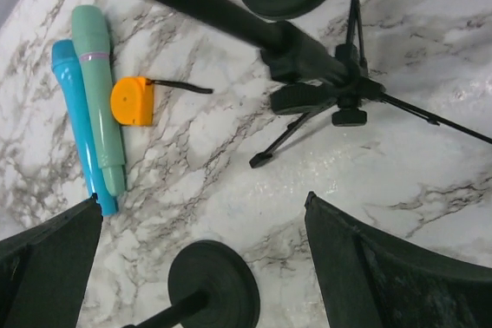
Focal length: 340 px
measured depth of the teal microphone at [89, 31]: 41.0cm
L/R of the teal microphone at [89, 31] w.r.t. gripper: Left
